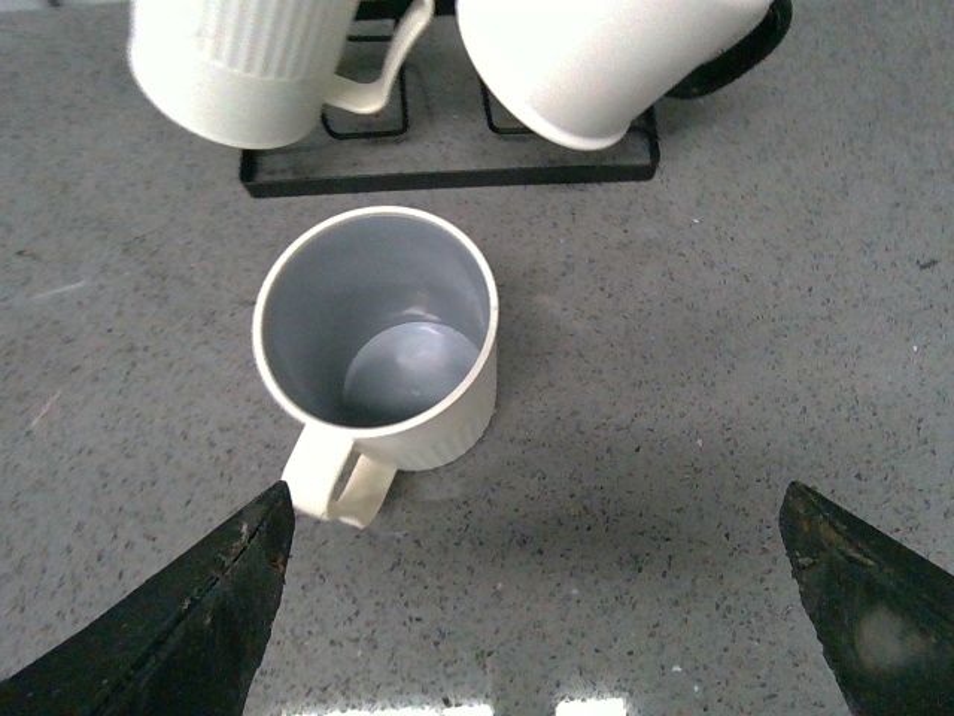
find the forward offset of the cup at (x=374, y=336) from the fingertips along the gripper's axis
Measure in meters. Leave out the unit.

0.188

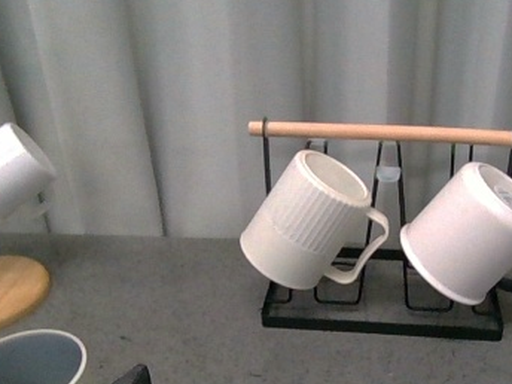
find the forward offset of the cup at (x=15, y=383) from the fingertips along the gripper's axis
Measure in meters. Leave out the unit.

0.227

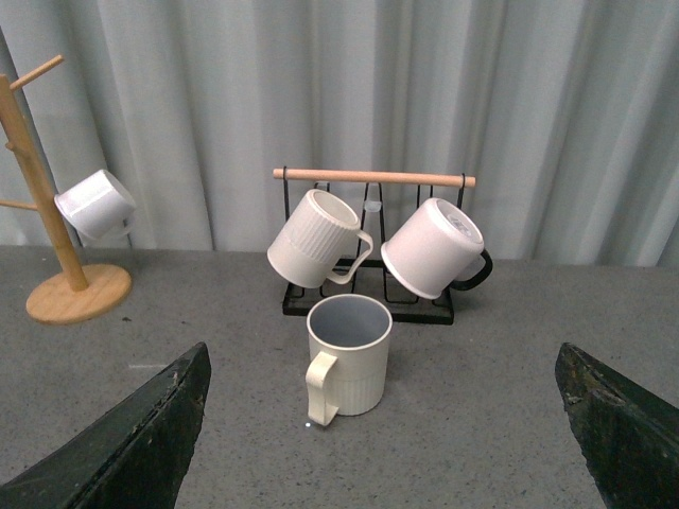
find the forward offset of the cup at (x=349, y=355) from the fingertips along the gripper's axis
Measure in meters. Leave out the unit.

0.208

